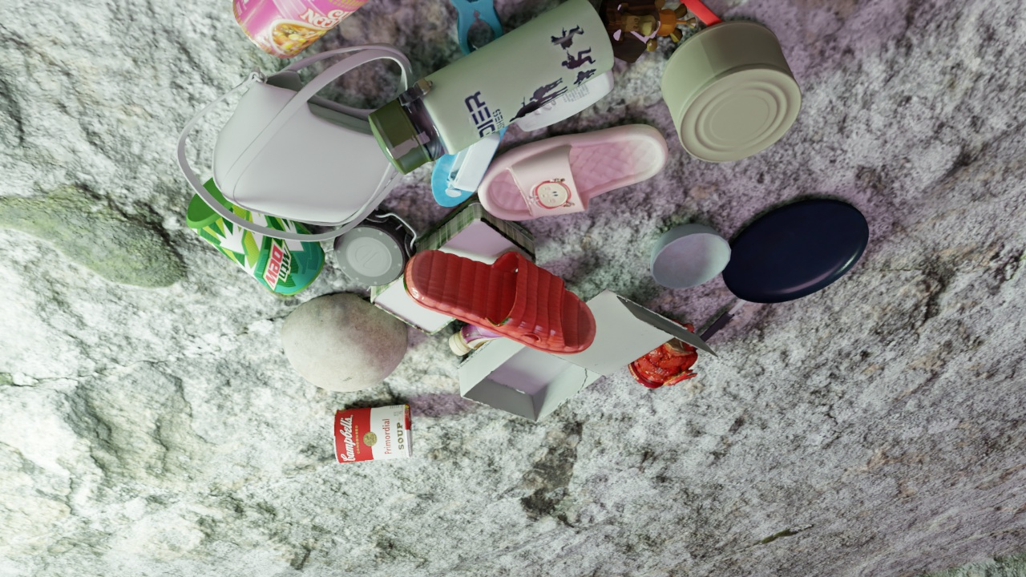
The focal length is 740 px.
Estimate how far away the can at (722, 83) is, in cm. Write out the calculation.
Edge pixels: (702, 30), (756, 153)
True span across the line of sight ≈ 14.0 cm
Apparent span = sqrt((756 - 702)^2 + (153 - 30)^2) = 134 px
Distance = focal length * true span / apparent span = 740 * 14.0 / 134 = 77.3 cm
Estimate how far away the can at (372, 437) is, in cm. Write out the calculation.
Edge pixels: (333, 433), (411, 433)
True span across the line of sight ≈ 12.5 cm
Apparent span = 411 - 333 = 78 px
Distance = focal length * true span / apparent span = 740 * 12.5 / 78 = 118.6 cm
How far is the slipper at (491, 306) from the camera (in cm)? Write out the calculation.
Edge pixels: (410, 259), (596, 328)
True span across the line of sight ≈ 23.6 cm
Apparent span = sqrt((596 - 410)^2 + (328 - 259)^2) = 198 px
Distance = focal length * true span / apparent span = 740 * 23.6 / 198 = 88.2 cm
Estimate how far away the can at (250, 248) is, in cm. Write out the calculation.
Edge pixels: (203, 184), (320, 273)
True span across the line of sight ≈ 16.8 cm
Apparent span = sqrt((320 - 203)^2 + (273 - 184)^2) = 147 px
Distance = focal length * true span / apparent span = 740 * 16.8 / 147 = 84.6 cm
